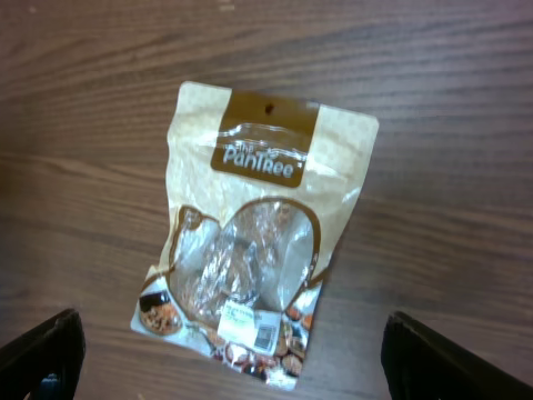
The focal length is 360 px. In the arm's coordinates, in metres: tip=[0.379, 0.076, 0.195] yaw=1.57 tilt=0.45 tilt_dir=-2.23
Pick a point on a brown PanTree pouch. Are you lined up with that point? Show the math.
Brown PanTree pouch: pixel (268, 162)
Spot straight below the gripper: (322, 208)
Offset right in the picture ≈ -0.040 m
Offset up in the picture ≈ 0.034 m
Picture right, in the arm's axes = (cos(yaw), sin(yaw)) = (cos(1.57), sin(1.57)) = (0.001, 1.000)
Picture up, in the arm's axes = (-sin(yaw), cos(yaw)) = (-1.000, 0.001)
Move = offset right × picture right + offset up × picture up = -0.040 × (0.001, 1.000) + 0.034 × (-1.000, 0.001) = (-0.034, -0.040) m
New position = tip + move = (0.379, 0.076) + (-0.034, -0.040) = (0.345, 0.036) m
Length of the move = √((-0.034)² + (-0.040)²) = 0.052 m
Lined up (within 0.02 m)? 0.052 ≥ 0.02, so no
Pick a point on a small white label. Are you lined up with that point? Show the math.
Small white label: pixel (248, 328)
Spot straight below the gripper: (322, 208)
Offset right in the picture ≈ -0.052 m
Offset up in the picture ≈ -0.100 m
Picture right, in the arm's axes = (cos(yaw), sin(yaw)) = (cos(1.57), sin(1.57)) = (0.001, 1.000)
Picture up, in the arm's axes = (-sin(yaw), cos(yaw)) = (-1.000, 0.001)
Move = offset right × picture right + offset up × picture up = -0.052 × (0.001, 1.000) + (-0.100) × (-1.000, 0.001) = (0.100, -0.052) m
New position = tip + move = (0.379, 0.076) + (0.100, -0.052) = (0.479, 0.024) m
Length of the move = √(0.100² + (-0.052)²) = 0.113 m
Lined up (within 0.02 m)? 0.113 ≥ 0.02, so no
